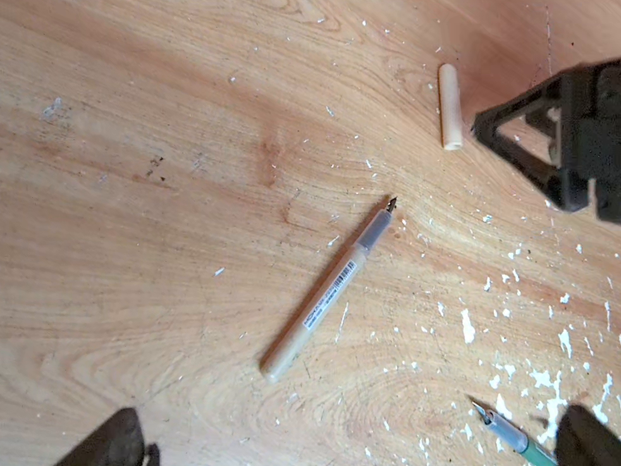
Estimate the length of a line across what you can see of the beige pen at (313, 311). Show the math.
Real size ≈ 12.0 cm
Opposite edges: (265, 376), (395, 204)
Size in pixels = sqrt((395 - 265)^2 + (376 - 204)^2) = 216 px
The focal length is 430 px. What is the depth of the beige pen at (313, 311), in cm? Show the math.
Depth = focal length * real size / size in pixels = 430 * 12.0 / 216 = 23.9 cm
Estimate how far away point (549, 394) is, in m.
0.31
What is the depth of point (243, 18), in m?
0.25
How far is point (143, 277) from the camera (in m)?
0.20
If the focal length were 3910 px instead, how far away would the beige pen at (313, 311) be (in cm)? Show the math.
Depth = focal length * real size / size in pixels = 3910 * 12.0 / 216 = 217.2 cm
